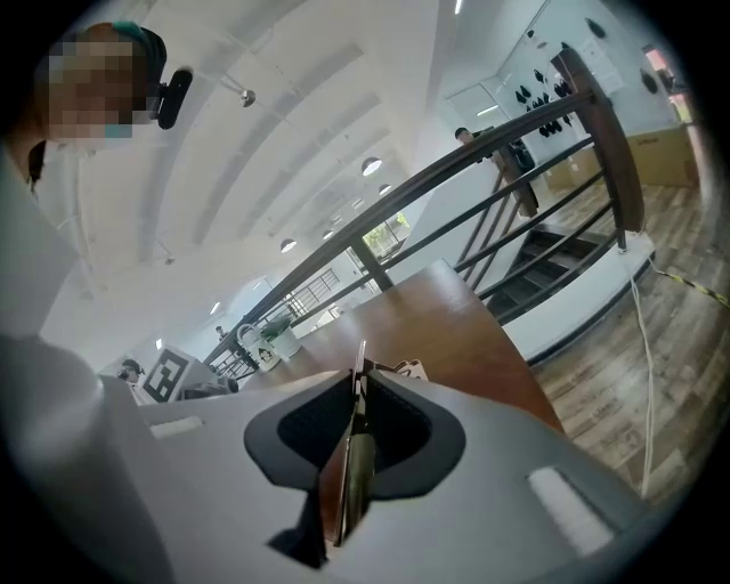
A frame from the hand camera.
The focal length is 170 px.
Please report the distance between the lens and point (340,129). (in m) 3.10
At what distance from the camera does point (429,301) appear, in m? 0.35
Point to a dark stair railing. (501,171)
